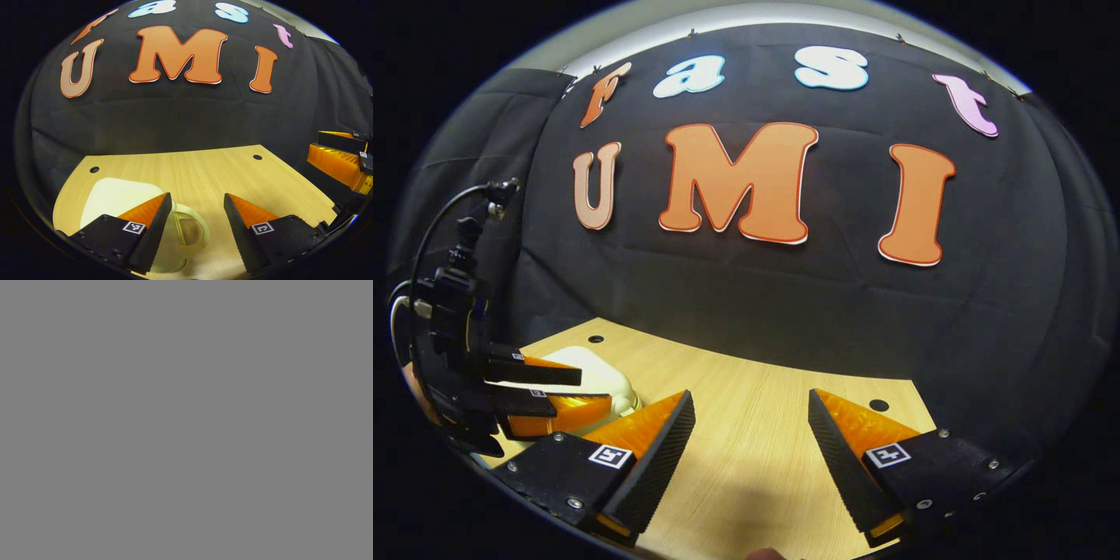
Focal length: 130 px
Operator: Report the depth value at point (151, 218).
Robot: Somewhere near 3.3 inches.
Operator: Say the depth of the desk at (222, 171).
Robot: I'd estimate 20.4 inches.
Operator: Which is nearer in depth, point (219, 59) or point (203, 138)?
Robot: Point (219, 59) is the nearer one.
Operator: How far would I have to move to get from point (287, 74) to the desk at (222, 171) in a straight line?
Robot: Straight line: 30.6 inches.
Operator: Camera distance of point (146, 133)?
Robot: That's 21.8 inches.
